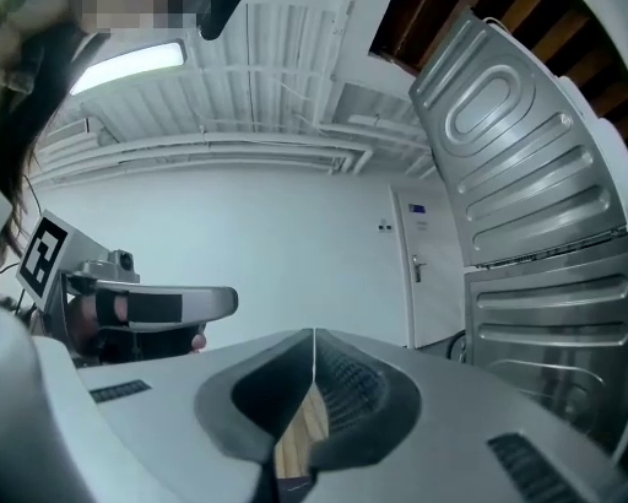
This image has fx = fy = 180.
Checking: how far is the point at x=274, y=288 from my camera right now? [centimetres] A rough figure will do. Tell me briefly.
The range from the camera to the point at x=274, y=288 is 174 cm.
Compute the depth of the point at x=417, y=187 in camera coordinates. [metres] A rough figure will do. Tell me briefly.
The depth of the point at x=417, y=187 is 2.25 m.
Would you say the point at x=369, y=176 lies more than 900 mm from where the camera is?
Yes.
